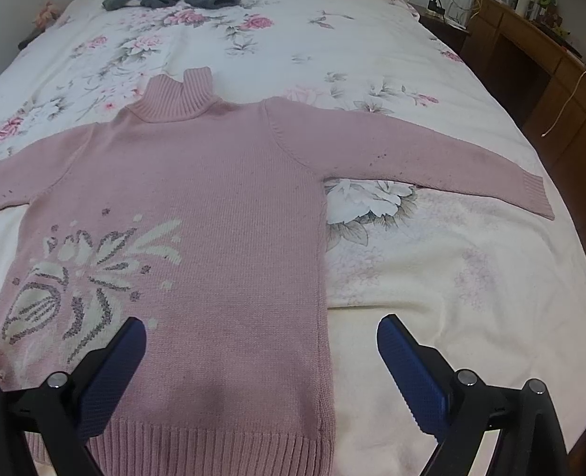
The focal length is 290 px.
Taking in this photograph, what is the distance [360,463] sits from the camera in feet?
0.656

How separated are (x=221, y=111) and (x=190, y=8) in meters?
0.679

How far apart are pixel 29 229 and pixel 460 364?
22.72 inches

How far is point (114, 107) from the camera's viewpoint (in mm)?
442

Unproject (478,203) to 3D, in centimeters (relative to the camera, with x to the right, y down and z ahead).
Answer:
(27.7, -4.9, 36.0)

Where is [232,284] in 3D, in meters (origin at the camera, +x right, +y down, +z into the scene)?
(-0.061, 0.047, 0.284)

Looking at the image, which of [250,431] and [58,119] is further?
[58,119]

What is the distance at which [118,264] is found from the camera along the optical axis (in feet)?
0.940

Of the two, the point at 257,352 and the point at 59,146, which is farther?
the point at 59,146

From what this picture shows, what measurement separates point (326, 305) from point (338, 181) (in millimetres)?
165

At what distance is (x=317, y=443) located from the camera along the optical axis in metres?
0.209

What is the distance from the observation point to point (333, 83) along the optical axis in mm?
485

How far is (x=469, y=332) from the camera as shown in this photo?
0.266 m

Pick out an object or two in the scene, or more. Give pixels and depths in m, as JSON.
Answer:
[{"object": "pink knitted turtleneck sweater", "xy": [214, 197], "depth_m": 0.349}]

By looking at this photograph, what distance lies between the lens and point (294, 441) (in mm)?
210

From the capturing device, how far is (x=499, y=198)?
36.9cm

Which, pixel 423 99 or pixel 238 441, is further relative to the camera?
pixel 423 99

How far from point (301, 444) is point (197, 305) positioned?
0.551ft
